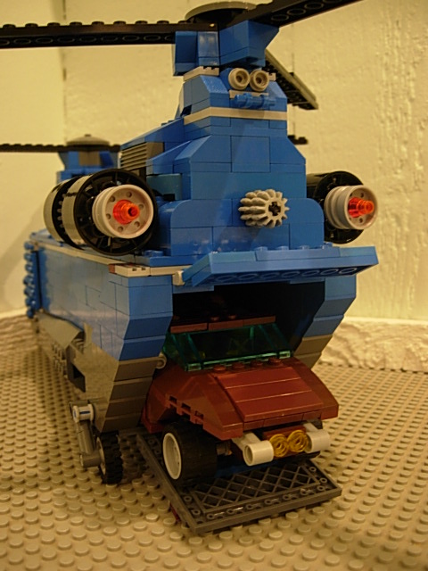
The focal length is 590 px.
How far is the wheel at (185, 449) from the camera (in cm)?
23.3
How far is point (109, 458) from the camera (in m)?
0.253
